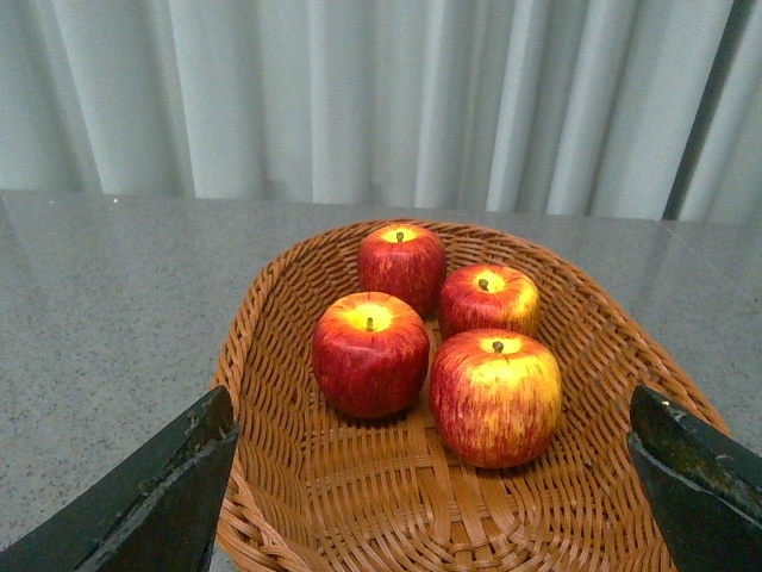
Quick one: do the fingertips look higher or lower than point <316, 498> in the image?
In the image, the fingertips appear higher than point <316, 498>.
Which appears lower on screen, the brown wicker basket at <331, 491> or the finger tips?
In the photo, the brown wicker basket at <331, 491> appears lower than the finger tips.
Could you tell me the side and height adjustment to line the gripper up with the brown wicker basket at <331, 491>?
Correction is 3.4 centimeters left and 13.9 centimeters down.
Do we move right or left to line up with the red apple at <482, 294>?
Pretty sure it's right.
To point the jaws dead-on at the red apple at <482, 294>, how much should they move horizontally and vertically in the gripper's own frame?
Go 5.7 centimeters right and 8.5 centimeters down.
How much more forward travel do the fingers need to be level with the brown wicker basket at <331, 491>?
Something like 8.1 centimeters.
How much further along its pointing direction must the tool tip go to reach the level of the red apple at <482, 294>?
18.7 centimeters from the fingertips.
